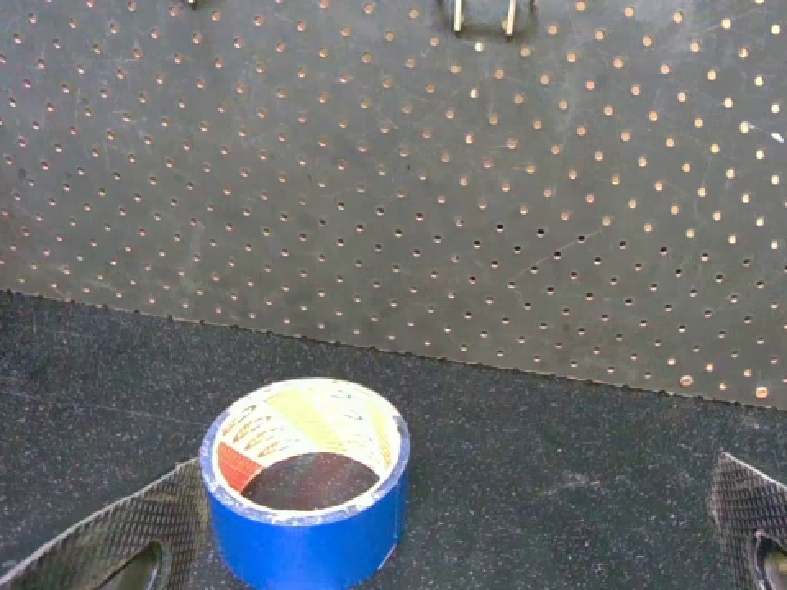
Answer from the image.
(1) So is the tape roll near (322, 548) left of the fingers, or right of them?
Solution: left
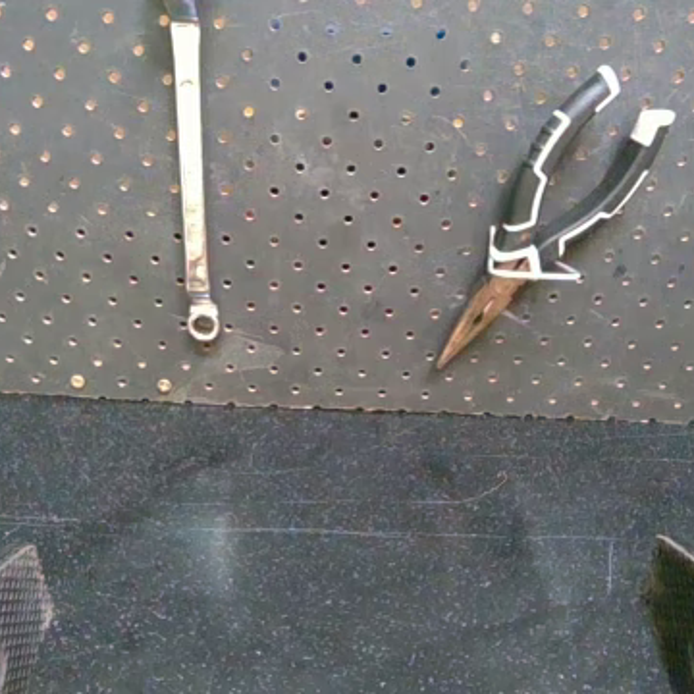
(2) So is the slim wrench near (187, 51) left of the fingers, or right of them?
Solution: left
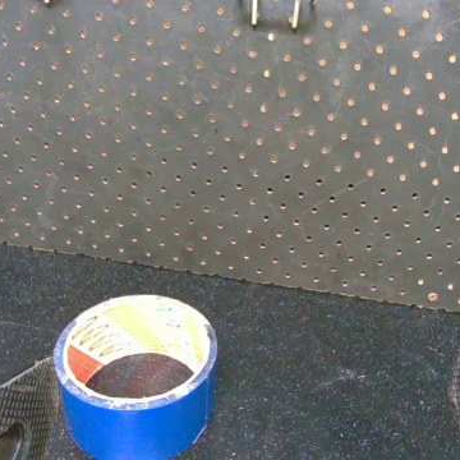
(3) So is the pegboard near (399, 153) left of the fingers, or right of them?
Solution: right
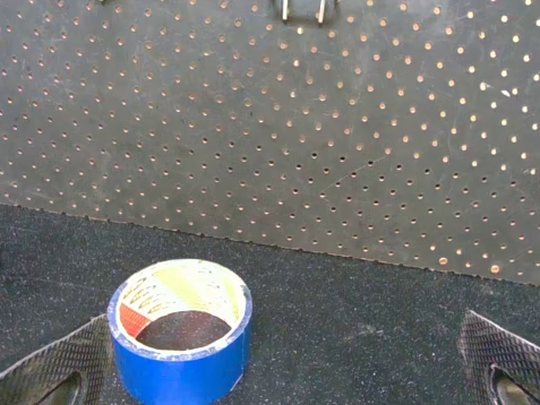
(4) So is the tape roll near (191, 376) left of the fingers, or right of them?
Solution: left
